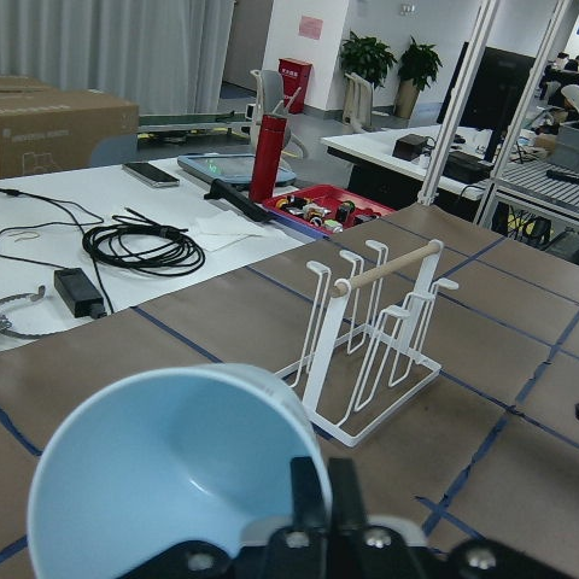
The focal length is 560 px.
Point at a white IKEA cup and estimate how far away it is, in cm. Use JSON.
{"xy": [176, 455], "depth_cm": 20.3}
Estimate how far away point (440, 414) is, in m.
0.703
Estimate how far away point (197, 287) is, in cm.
85.7
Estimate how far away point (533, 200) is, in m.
1.774
